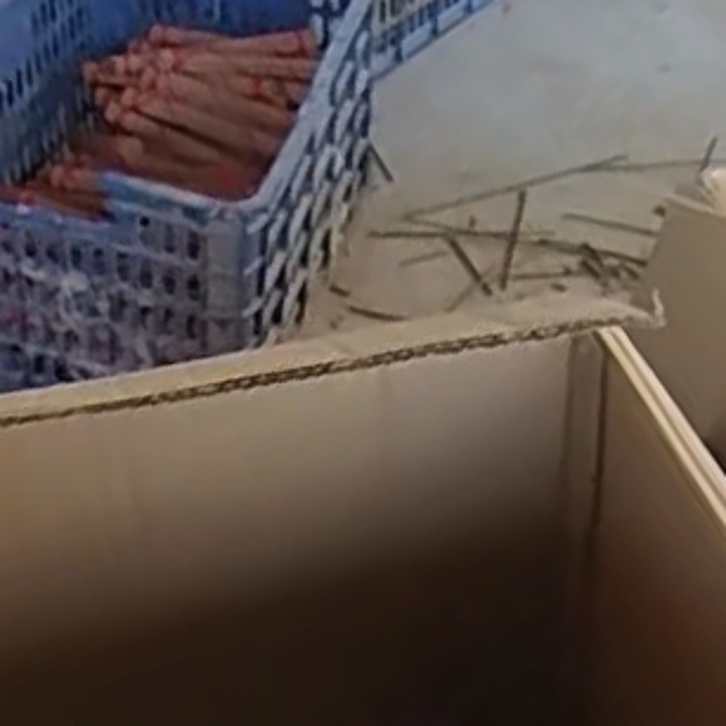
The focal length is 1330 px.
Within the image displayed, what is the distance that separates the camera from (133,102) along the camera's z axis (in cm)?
129.9

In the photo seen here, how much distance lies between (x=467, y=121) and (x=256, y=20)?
0.934 ft

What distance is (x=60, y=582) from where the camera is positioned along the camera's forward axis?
0.73 metres

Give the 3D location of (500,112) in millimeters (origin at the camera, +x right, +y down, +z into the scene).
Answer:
(163, -297, 1557)

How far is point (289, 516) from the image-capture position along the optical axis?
746 millimetres

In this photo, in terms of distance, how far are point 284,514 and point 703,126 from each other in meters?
1.03

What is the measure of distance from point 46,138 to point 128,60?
0.12 m

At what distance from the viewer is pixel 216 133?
1.31 metres

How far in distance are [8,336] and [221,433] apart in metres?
0.51

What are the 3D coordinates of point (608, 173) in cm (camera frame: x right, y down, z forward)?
(26.1, -20.0, 139.6)

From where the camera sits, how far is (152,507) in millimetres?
719

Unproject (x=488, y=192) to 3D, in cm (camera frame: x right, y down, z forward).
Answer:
(13.7, -18.5, 143.9)

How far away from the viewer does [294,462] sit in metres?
0.73

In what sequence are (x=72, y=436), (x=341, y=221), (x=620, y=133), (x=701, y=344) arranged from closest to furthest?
1. (x=72, y=436)
2. (x=701, y=344)
3. (x=341, y=221)
4. (x=620, y=133)

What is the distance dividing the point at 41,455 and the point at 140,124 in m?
0.69

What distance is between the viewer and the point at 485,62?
5.344 ft

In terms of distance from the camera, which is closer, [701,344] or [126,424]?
[126,424]

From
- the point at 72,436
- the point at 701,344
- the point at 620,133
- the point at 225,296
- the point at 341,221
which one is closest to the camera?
the point at 72,436

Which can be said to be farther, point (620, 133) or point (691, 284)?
point (620, 133)

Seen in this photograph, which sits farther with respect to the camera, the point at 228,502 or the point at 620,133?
the point at 620,133

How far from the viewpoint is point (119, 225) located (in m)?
1.04

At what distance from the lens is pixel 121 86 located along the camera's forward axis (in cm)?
130.9

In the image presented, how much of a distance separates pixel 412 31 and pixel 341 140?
37.7 centimetres
